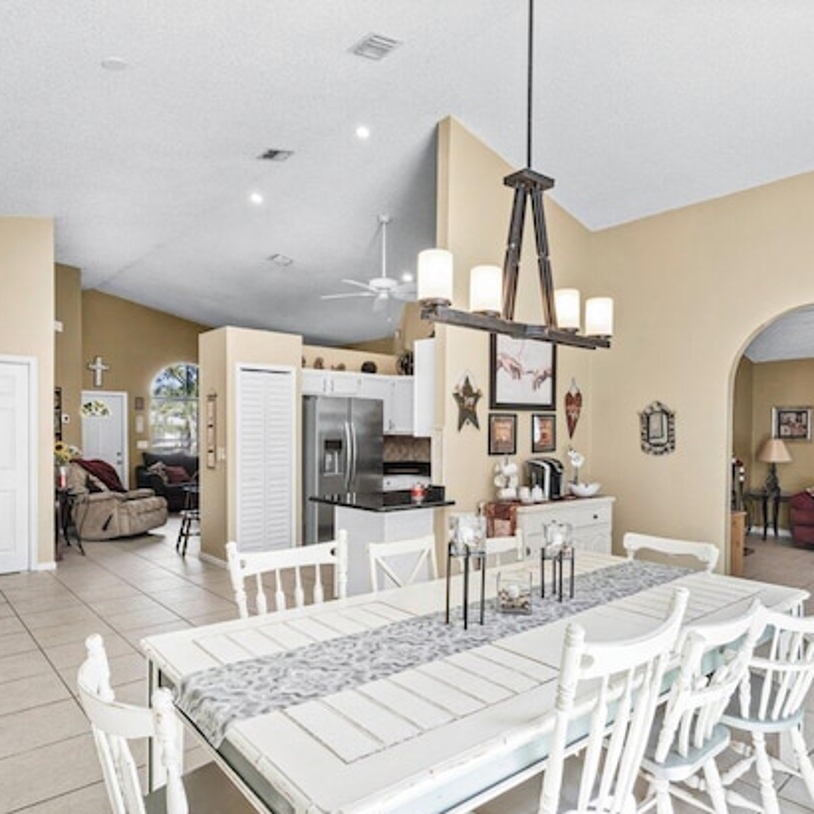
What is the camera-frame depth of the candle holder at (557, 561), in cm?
238.8
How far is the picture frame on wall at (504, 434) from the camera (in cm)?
518.0
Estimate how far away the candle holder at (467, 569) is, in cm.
208.8
